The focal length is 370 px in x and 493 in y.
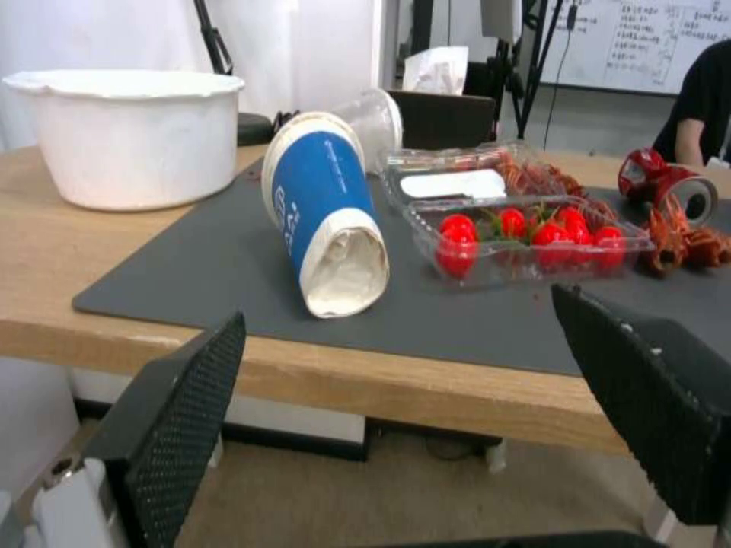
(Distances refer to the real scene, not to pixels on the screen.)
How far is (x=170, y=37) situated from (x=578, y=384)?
901 mm

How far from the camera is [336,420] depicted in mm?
1195

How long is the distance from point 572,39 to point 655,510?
6.706ft

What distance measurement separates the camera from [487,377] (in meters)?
0.217

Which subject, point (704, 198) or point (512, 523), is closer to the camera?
point (704, 198)

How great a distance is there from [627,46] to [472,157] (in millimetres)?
2491

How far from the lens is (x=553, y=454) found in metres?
1.298

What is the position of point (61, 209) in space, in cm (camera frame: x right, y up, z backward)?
(-30.7, 5.3, -37.8)

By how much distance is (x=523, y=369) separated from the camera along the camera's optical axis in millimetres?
224

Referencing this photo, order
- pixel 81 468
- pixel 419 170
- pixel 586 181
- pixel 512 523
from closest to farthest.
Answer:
pixel 81 468
pixel 419 170
pixel 586 181
pixel 512 523

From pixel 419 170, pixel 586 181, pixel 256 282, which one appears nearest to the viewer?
pixel 256 282

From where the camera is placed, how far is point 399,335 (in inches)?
9.54

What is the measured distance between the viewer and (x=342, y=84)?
75.6 cm

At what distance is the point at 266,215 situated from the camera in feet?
1.306

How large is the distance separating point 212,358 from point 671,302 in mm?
350

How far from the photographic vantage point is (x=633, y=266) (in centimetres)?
34.1

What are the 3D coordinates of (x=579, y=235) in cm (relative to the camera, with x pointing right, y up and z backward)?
(19.1, 2.9, -33.1)

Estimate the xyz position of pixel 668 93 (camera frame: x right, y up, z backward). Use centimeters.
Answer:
(189.7, 87.2, -230.8)

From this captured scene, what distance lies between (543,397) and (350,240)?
0.427 ft

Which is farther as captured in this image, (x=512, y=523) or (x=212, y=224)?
(x=512, y=523)

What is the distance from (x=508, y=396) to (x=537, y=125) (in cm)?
281.6

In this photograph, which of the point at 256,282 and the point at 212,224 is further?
the point at 212,224

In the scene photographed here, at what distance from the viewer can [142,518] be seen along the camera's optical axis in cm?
7.2
